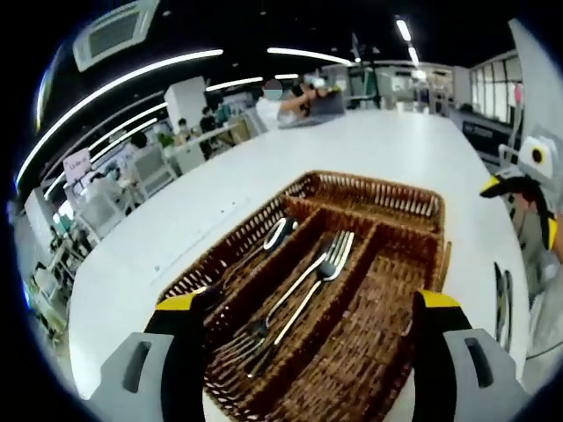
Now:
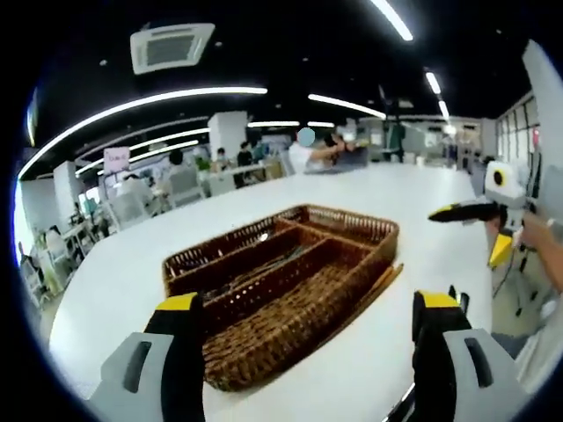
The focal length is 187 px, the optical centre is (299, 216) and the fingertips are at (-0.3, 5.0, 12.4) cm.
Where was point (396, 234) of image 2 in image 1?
[442, 208]
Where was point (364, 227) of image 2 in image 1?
[399, 197]
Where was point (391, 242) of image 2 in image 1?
[442, 220]
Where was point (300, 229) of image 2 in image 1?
[328, 212]
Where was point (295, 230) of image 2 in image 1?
[320, 214]
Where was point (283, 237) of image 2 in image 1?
[310, 229]
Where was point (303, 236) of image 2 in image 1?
[333, 218]
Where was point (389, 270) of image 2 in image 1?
[444, 254]
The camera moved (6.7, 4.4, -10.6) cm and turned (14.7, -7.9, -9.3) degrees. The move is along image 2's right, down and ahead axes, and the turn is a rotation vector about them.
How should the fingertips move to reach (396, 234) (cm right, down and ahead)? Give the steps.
Match in image 1: (442, 208)
Lens distortion: too large to triangulate
Depth by eye ≈ 27.6 cm
Right of the camera ≈ 15.9 cm
Down from the camera ≈ 2.9 cm
Offset = (right, down, depth) − fingertips = (15.9, 2.9, 27.6) − (-0.3, 5.0, 12.4) = (16.2, -2.1, 15.2) cm
Between the fingers? no
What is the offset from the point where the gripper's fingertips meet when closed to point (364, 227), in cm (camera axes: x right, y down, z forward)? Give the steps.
Match in image 1: (399, 197)
Lens distortion: too large to triangulate
Depth by eye ≈ 35.1 cm
Right of the camera ≈ 12.9 cm
Down from the camera ≈ 2.0 cm
Offset = (right, down, depth) − fingertips = (12.9, 2.0, 35.1) − (-0.3, 5.0, 12.4) = (13.2, -3.0, 22.7) cm
Between the fingers? no
